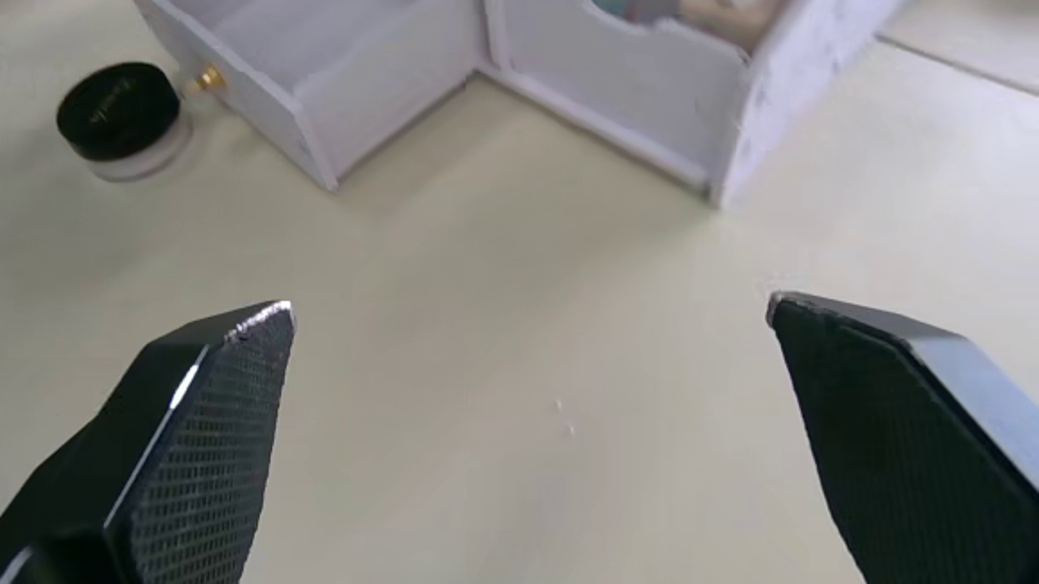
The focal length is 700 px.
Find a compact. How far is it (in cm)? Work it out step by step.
Pixel: (120, 119)
Opposite edges: (74, 148), (176, 96)
Apparent span = √((176 - 74)² + (148 - 96)²) = 114 px
Real span ≈ 4.9 cm
Depth = focal length · real span / apparent span = 700 · 4.9 / 114 = 30.1 cm
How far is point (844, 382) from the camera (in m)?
0.082
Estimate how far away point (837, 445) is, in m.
0.084
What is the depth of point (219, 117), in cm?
34.1
